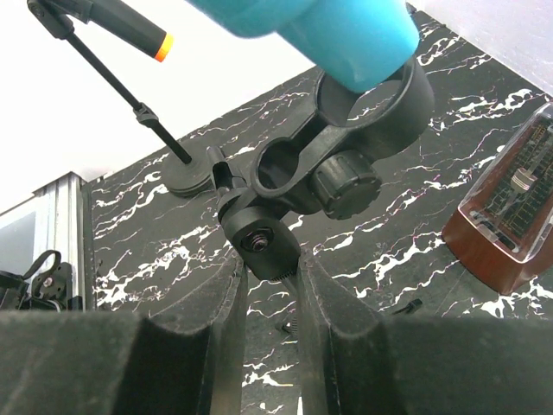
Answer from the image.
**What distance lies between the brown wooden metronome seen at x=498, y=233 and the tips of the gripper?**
27.1 cm

